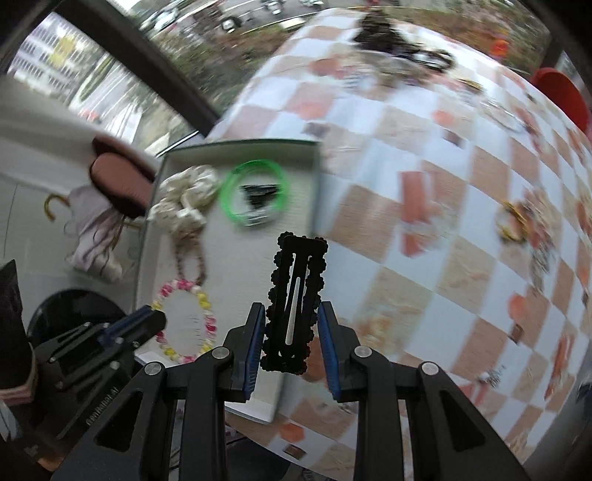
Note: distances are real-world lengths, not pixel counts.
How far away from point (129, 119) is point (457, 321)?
3025mm

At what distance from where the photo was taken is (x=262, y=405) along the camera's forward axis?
0.214 m

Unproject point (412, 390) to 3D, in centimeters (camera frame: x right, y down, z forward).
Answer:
(4.4, 4.9, 6.2)

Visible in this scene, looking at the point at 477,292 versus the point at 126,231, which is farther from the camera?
the point at 126,231

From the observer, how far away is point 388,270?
0.207m

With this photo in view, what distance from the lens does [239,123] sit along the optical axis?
27.4cm

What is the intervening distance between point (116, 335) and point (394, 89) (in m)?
0.408

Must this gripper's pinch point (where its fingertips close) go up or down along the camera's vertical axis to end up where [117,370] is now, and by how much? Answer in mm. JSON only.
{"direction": "down", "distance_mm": 34}

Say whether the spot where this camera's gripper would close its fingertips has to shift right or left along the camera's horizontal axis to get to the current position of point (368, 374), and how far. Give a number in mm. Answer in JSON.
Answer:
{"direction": "right", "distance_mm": 25}

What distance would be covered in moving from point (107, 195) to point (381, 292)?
565mm

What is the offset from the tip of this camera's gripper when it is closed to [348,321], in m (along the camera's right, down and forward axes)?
(0.056, 0.031, 0.081)

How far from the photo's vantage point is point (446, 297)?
0.186m

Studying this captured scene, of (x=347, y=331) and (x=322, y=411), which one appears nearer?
(x=347, y=331)

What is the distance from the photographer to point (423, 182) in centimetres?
20.7

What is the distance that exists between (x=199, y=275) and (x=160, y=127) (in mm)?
2101

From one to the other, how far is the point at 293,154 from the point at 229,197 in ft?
0.285

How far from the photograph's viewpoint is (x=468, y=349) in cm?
16.9

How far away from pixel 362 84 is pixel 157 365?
14.01 inches

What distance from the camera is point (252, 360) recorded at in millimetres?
80

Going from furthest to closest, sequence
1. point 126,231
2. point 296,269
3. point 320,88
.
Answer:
point 126,231, point 320,88, point 296,269

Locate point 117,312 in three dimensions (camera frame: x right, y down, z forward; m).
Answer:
(-0.590, 0.204, 0.594)

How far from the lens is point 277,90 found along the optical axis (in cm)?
26.8

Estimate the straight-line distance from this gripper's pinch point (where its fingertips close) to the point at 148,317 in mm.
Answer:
115

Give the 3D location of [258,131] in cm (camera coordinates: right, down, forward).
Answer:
(-4.1, -15.7, 26.4)

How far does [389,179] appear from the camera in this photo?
217mm

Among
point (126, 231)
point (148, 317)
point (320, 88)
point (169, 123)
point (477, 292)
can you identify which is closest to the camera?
point (148, 317)
